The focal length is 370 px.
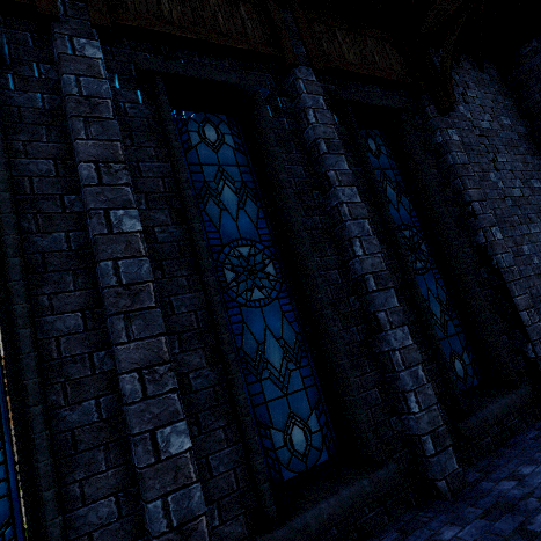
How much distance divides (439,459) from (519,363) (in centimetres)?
280

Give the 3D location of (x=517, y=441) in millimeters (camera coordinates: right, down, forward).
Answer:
(3355, 2343, 5129)

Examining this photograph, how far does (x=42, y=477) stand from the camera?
2.56 m

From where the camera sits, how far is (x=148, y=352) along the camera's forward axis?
120 inches

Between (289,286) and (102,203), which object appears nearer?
(102,203)

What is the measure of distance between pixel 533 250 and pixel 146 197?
22.7 ft

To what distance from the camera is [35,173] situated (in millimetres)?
3371

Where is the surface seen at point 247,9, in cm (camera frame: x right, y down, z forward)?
(-34, -365, 529)

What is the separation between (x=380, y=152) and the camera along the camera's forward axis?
653 centimetres

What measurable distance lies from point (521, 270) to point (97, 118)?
688cm

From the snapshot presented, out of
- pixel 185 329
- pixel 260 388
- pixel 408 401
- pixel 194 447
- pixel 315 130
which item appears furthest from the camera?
pixel 315 130

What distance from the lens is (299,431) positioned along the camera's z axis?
403 cm

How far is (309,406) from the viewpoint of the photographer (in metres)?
4.20

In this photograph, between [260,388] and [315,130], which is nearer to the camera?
[260,388]

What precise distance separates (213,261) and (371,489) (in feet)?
9.55

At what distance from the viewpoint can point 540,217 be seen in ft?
25.0

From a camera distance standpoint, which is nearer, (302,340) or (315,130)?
(302,340)

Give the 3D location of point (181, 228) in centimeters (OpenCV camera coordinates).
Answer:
(-95, -44, 391)

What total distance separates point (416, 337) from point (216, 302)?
2.93 meters

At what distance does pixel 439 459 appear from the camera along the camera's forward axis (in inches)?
165

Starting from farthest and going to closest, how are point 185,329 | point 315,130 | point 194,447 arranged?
point 315,130 → point 185,329 → point 194,447

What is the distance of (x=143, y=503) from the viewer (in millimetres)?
2795

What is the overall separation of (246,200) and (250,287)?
1.17 m
